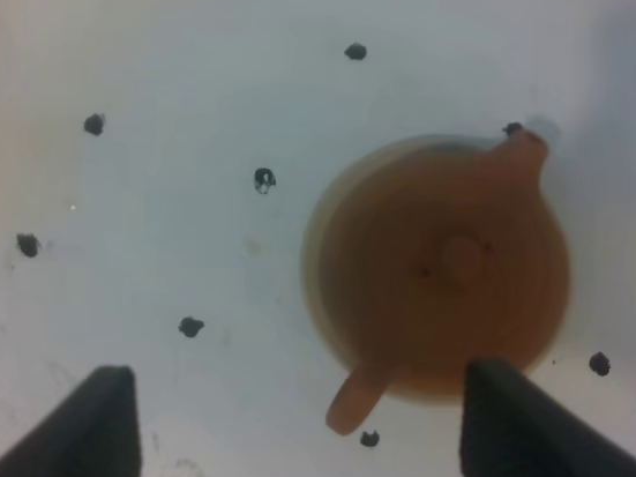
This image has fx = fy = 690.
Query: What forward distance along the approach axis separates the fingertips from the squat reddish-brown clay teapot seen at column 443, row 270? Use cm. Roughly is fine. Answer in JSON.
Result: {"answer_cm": 10}
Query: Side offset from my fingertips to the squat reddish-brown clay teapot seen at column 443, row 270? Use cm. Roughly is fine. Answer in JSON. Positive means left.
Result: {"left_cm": -5}
